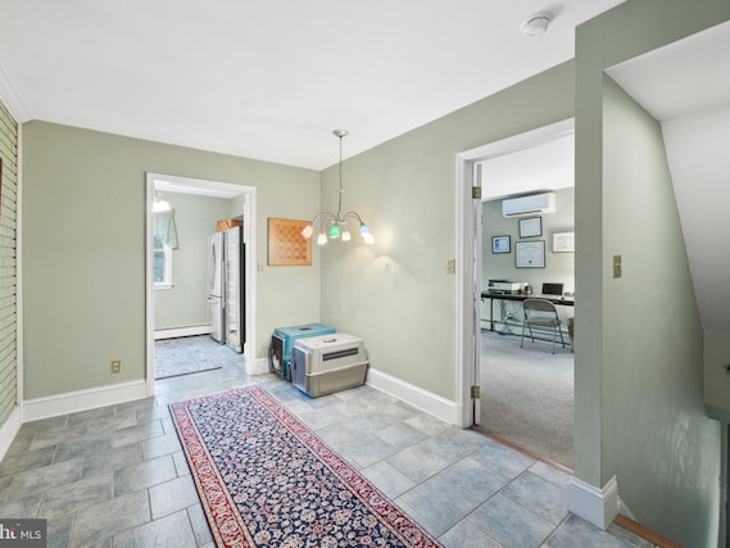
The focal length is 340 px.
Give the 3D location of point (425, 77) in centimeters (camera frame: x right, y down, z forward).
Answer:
(41, -132, 226)

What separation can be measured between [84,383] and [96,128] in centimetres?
232

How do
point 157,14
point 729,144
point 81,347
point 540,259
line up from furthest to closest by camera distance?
point 540,259 → point 81,347 → point 729,144 → point 157,14

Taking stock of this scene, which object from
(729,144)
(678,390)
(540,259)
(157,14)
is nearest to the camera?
(157,14)

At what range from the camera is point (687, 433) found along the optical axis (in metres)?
2.66

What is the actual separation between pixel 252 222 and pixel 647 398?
12.7 feet

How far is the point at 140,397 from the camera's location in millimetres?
3317

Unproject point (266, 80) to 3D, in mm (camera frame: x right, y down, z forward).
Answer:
(-672, -1321, 2312)

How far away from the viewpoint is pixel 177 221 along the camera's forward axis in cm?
610

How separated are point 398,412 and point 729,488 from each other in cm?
346

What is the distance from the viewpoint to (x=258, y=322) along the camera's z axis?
4036 millimetres

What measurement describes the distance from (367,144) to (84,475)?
346 centimetres

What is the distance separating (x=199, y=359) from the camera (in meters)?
4.62

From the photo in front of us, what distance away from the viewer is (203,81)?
7.64 feet

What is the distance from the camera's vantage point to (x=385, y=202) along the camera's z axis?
11.4 feet

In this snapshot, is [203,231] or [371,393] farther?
[203,231]

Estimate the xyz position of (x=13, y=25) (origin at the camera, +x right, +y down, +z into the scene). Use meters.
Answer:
(-1.83, -1.30, 1.78)

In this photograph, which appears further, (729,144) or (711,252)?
(711,252)

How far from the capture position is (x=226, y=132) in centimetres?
322

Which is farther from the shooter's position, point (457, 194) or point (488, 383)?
point (488, 383)

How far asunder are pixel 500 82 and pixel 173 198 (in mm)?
5724

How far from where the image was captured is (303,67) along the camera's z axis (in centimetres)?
216

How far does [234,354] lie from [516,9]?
15.8ft
